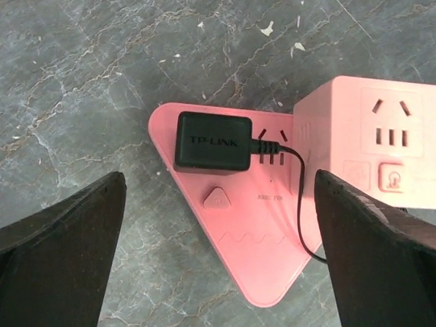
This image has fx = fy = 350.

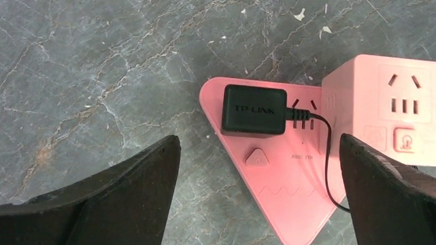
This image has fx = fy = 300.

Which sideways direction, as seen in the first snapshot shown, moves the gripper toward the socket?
right
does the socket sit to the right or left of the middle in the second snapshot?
right
